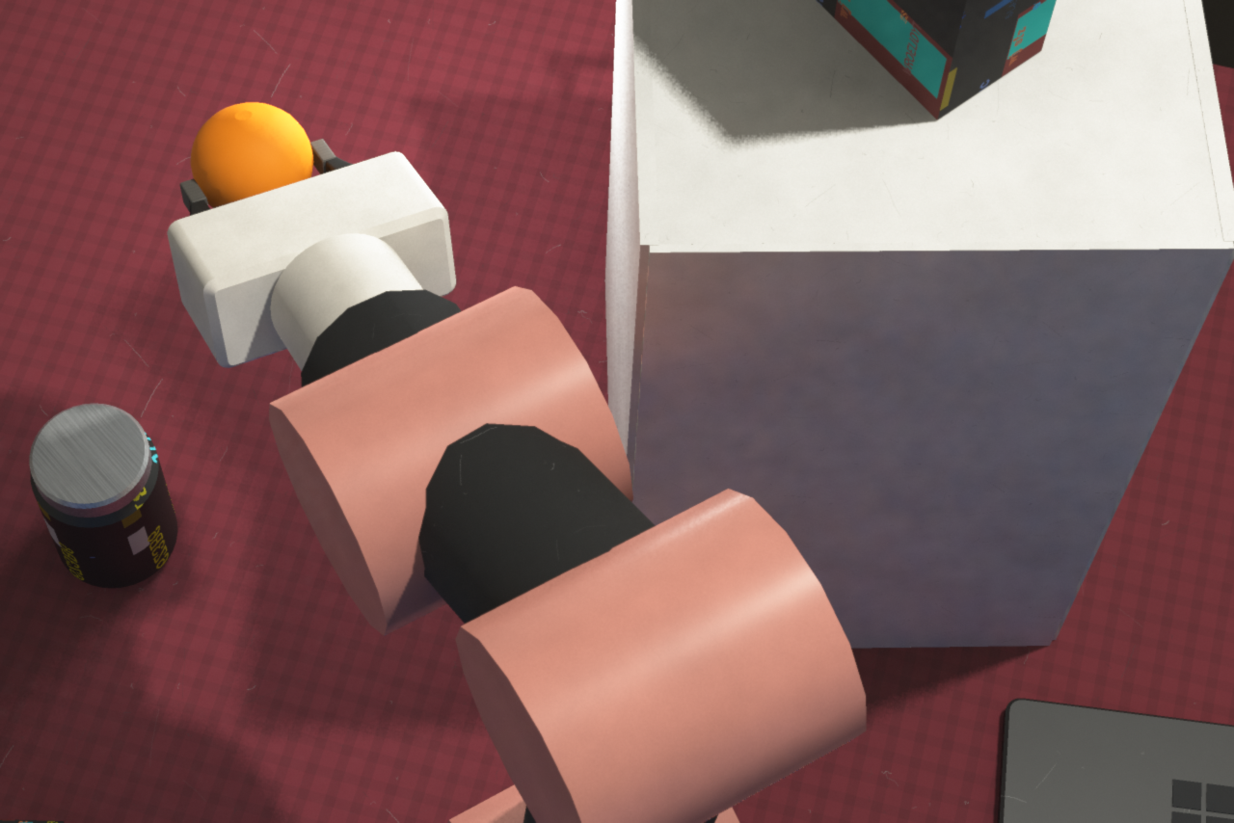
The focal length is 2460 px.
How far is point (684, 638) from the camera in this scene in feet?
2.895

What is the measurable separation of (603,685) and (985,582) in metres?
0.516

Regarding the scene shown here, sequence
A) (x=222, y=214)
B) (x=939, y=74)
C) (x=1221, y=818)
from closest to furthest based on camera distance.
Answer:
(x=939, y=74) < (x=222, y=214) < (x=1221, y=818)

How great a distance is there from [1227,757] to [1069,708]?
9.1cm

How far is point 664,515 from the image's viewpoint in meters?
1.261

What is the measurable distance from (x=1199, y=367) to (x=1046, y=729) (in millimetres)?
270

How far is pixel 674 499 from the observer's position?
4.087ft

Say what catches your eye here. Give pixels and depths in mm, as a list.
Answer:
- jar (103, 495): 1338 mm

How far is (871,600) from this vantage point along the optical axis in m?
1.364

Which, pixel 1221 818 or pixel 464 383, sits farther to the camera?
pixel 1221 818

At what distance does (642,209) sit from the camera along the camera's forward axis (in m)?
1.046

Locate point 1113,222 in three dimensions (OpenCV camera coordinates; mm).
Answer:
(212, -81, 1050)

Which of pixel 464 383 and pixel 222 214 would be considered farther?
pixel 222 214

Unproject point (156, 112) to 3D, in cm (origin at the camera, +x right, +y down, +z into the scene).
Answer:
(-29.7, -19.3, 158.8)

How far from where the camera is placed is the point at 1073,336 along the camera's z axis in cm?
110.9

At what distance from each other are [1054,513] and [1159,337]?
182 millimetres

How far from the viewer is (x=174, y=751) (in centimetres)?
138.3

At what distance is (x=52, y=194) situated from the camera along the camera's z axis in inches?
61.26
